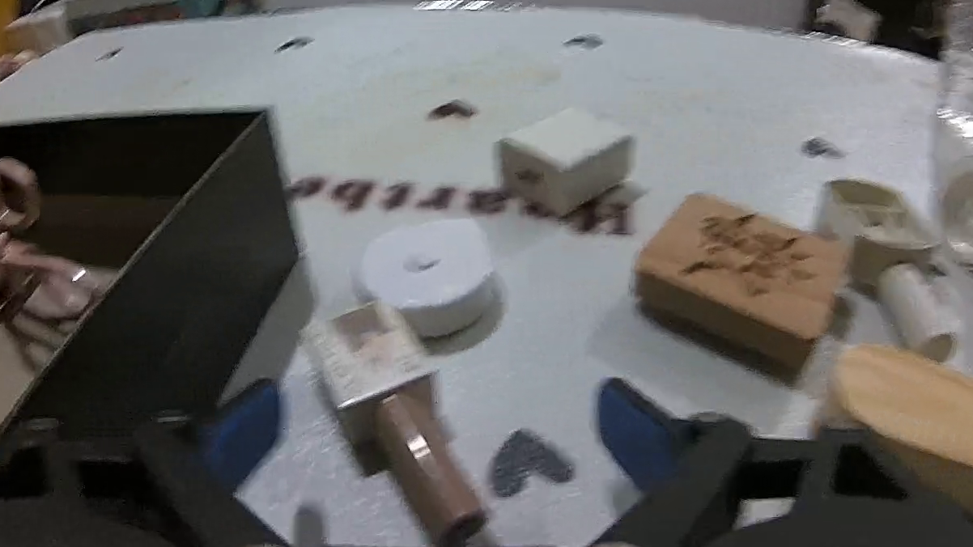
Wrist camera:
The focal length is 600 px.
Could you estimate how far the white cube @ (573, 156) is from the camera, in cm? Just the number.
26.3
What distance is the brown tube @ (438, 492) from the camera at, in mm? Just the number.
145
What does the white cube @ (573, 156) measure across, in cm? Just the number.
6.5
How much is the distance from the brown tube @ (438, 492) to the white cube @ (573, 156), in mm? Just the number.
166
